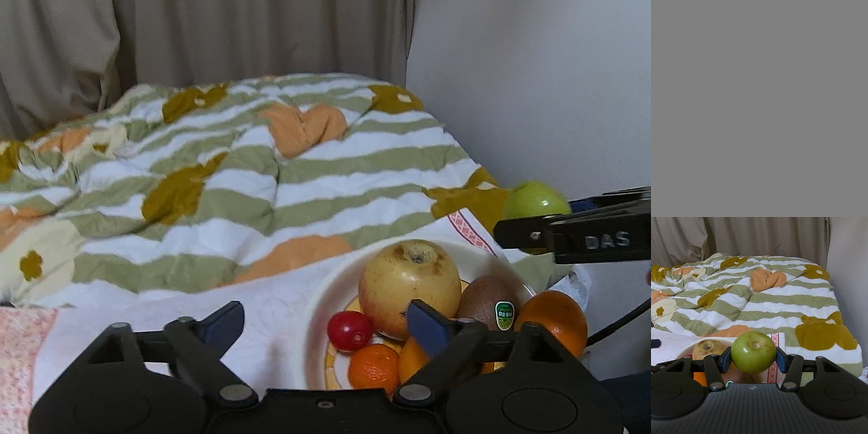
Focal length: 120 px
depth at point x=717, y=298:
577 mm
depth reading for the green apple seen at x=753, y=352:
110 mm
point x=663, y=260 distance to camera:
1023 mm
distance from camera to point x=796, y=230:
849 mm
nearer the camera, point x=688, y=309 or point x=764, y=324:
Point x=764, y=324
proximity winner point x=704, y=257 vs point x=829, y=307:
Point x=829, y=307
direct distance point x=796, y=230–the green apple seen at x=753, y=352:
1202 mm
